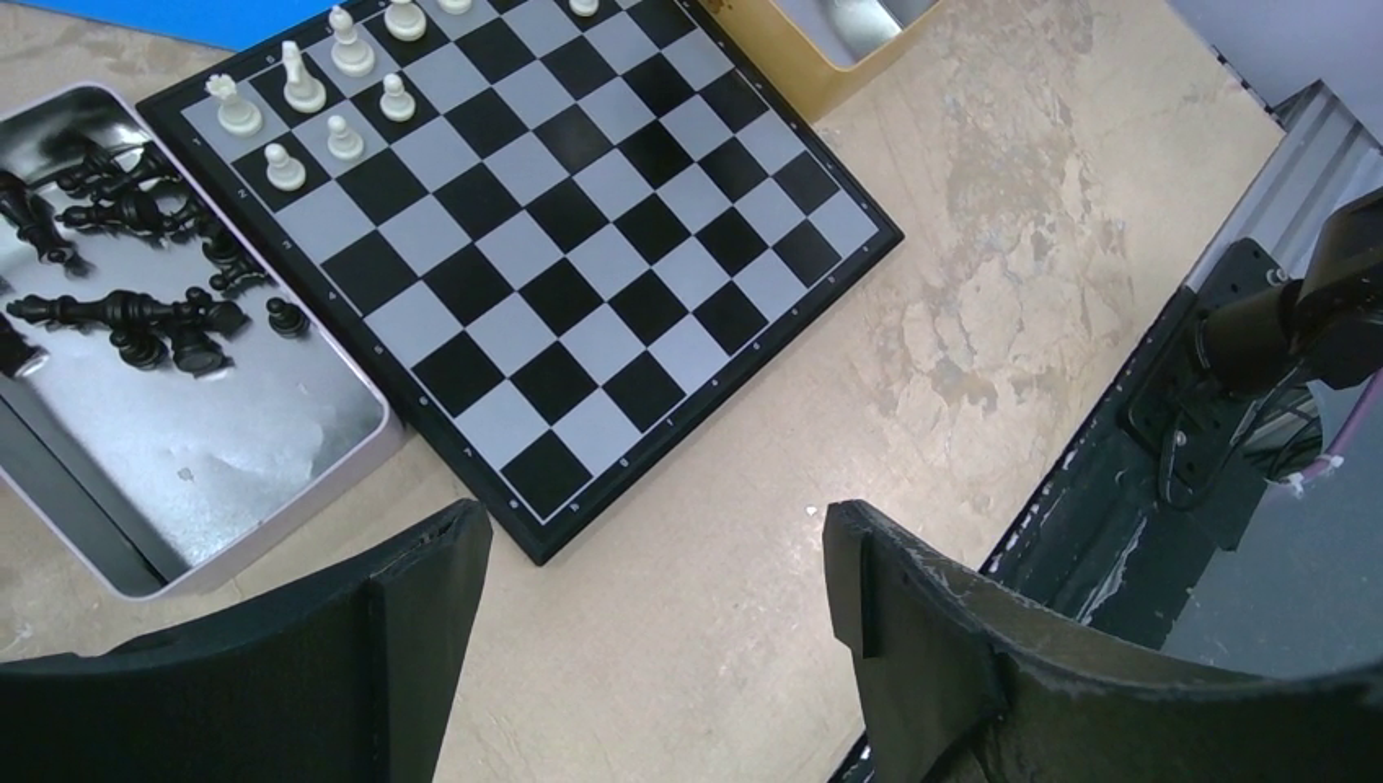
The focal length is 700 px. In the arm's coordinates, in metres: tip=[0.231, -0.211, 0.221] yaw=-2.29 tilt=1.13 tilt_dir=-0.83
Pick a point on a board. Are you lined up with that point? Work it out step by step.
Board: pixel (583, 237)
Spot straight below the gripper: (580, 565)
Error right in the picture ≈ -0.010 m
Error up in the picture ≈ 0.164 m
Picture right, in the arm's axes = (cos(yaw), sin(yaw)) = (cos(-2.29), sin(-2.29)) = (-0.659, -0.752)
Picture up, in the arm's axes = (-sin(yaw), cos(yaw)) = (0.752, -0.659)
Move = error right · picture right + error up · picture up = -0.010 · (-0.659, -0.752) + 0.164 · (0.752, -0.659) = (0.130, -0.101) m
Goal = tip + move = (0.231, -0.211) + (0.130, -0.101) = (0.361, -0.312) m
Length of the move = √(0.130² + (-0.101)²) = 0.165 m
Lined up (within 0.02 m)? 0.165 ≥ 0.02, so no
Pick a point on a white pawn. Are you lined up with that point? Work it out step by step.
White pawn: pixel (286, 170)
Spot straight below the gripper: (580, 565)
Error right in the picture ≈ -0.148 m
Error up in the picture ≈ 0.174 m
Picture right, in the arm's axes = (cos(yaw), sin(yaw)) = (cos(-2.29), sin(-2.29)) = (-0.659, -0.752)
Picture up, in the arm's axes = (-sin(yaw), cos(yaw)) = (0.752, -0.659)
Move = error right · picture right + error up · picture up = -0.148 · (-0.659, -0.752) + 0.174 · (0.752, -0.659) = (0.228, -0.003) m
Goal = tip + move = (0.231, -0.211) + (0.228, -0.003) = (0.459, -0.214) m
Length of the move = √(0.228² + (-0.003)²) = 0.228 m
Lined up (within 0.02 m)? 0.228 ≥ 0.02, so no
